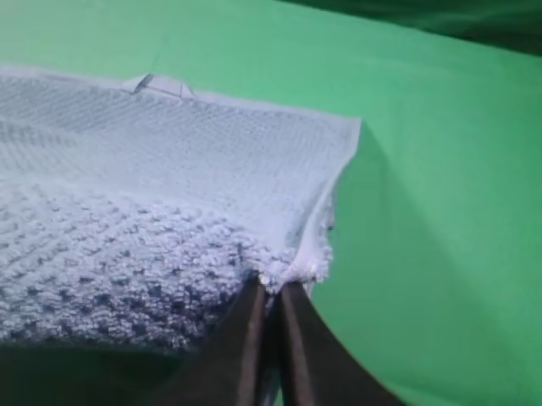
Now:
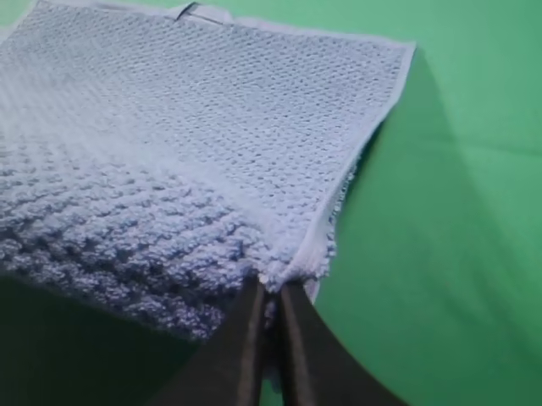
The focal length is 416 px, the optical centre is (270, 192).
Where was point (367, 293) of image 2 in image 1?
out of view
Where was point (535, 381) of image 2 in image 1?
out of view
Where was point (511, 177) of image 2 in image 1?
out of view
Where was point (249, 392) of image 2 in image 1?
on the gripper
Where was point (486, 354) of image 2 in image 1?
out of view
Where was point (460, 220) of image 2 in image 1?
out of view
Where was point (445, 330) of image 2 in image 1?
out of view
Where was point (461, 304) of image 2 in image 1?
out of view
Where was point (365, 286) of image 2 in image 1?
out of view
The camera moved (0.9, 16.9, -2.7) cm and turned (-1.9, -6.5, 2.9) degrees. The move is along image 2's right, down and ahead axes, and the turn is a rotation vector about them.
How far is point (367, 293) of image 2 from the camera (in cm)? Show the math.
Match in image 1: out of view, so can't triangulate
Depth by eye ≈ 30.9 cm
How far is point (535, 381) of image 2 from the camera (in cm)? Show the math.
Match in image 1: out of view, so can't triangulate
Depth by eye ≈ 27.5 cm
